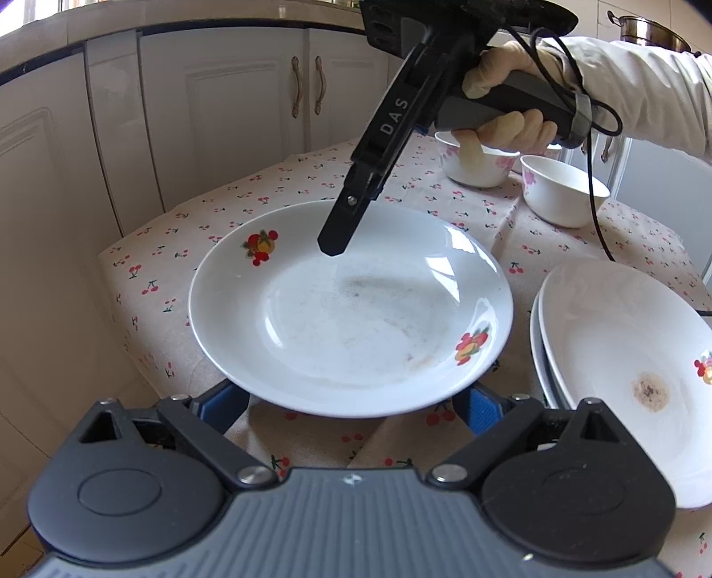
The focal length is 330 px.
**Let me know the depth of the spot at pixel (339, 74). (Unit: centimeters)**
68.5 cm

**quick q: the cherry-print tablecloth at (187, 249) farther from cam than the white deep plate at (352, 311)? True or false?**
true

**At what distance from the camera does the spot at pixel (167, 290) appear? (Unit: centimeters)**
21.4 cm

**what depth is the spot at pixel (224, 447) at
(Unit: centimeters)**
6.7 cm

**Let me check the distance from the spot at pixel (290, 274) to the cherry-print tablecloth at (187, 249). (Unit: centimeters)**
10.5 cm

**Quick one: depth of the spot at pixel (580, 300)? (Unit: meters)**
0.187 m

